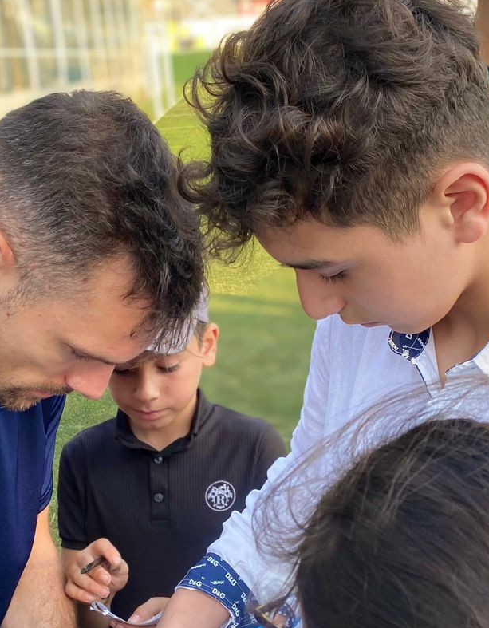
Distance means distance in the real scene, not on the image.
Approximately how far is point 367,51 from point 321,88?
0.26 ft

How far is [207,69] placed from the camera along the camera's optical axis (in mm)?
1584

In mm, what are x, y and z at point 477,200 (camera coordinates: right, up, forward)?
(336, 161, 1440)

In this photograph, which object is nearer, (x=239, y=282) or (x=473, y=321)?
(x=473, y=321)

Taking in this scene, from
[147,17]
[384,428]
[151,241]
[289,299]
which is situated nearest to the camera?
[384,428]

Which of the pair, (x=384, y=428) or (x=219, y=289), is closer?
(x=384, y=428)

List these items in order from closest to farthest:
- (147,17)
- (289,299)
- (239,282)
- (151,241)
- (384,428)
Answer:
(384,428), (151,241), (239,282), (289,299), (147,17)

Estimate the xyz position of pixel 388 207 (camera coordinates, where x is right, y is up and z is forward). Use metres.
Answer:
(0.21, 0.15, 1.42)

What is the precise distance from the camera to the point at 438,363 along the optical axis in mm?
1643

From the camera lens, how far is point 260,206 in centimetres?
145

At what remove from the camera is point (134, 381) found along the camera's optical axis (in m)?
2.13

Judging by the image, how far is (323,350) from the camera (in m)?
1.85

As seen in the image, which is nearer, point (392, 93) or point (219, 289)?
point (392, 93)

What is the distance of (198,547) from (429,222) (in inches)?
44.7

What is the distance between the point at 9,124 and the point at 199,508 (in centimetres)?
105

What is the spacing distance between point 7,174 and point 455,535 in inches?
37.5

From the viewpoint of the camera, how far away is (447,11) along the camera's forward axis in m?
1.50

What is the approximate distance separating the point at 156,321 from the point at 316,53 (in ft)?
1.66

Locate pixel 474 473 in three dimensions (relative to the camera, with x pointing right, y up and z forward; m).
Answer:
(0.25, -0.17, 1.03)

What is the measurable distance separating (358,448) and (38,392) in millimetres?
611

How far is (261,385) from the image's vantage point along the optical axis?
6.34m

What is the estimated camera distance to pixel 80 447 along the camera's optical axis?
91.6 inches

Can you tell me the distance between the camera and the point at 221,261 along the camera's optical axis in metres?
1.73
